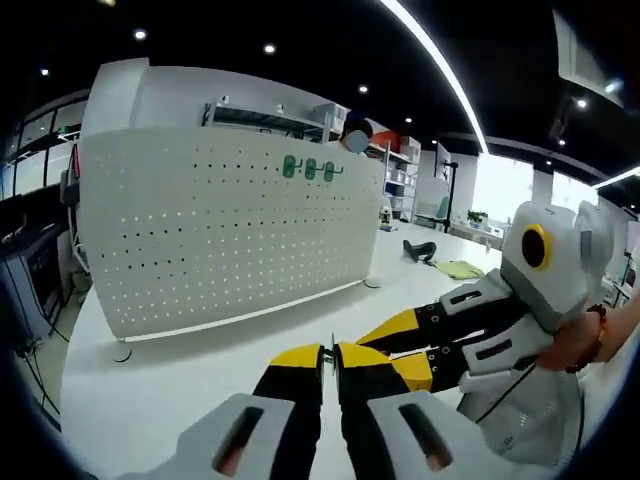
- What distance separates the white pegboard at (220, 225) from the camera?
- 13.1 inches
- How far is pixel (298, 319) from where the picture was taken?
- 17.6 inches
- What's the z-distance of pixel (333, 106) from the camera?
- 102.0 inches
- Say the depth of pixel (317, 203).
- 18.1 inches
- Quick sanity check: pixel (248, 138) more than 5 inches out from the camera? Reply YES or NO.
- YES
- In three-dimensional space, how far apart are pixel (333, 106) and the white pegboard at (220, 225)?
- 118.4 inches
